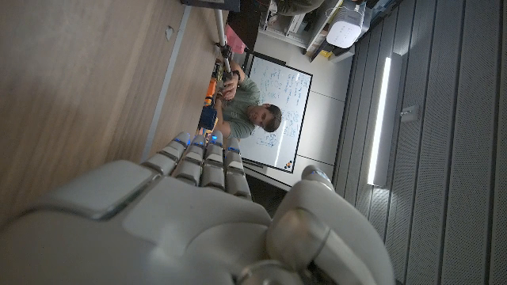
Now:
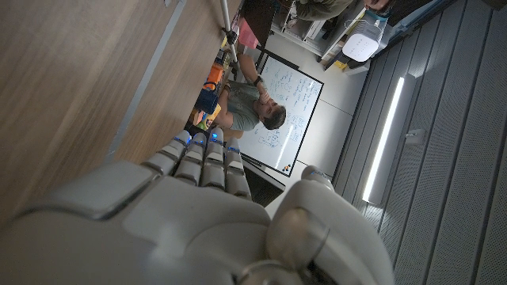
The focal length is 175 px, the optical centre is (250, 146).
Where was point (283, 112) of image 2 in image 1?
[277, 114]
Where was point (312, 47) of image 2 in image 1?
[296, 40]
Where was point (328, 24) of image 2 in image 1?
[308, 16]
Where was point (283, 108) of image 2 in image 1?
[276, 108]
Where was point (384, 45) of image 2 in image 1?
[366, 28]
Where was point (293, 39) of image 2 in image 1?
[276, 36]
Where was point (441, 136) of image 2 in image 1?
[435, 110]
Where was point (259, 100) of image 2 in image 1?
[253, 107]
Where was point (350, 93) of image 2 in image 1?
[339, 80]
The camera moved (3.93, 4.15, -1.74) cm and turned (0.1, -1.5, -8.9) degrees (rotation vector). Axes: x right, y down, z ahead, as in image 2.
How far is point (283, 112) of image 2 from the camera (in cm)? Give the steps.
In image 1: (277, 114)
Lens distortion: small
With the camera's turn undone = (277, 114) rotated by (-0.1, 1.5, 8.9) degrees = (286, 119)
Parallax in y = 119 - 112 = 7 px, too small to triangulate
Depth by eye ~ 138.7 cm
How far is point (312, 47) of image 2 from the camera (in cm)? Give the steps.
In image 1: (296, 40)
Lens distortion: small, but non-square pixels can throw off triangulation
Depth by eye ~ 245.2 cm
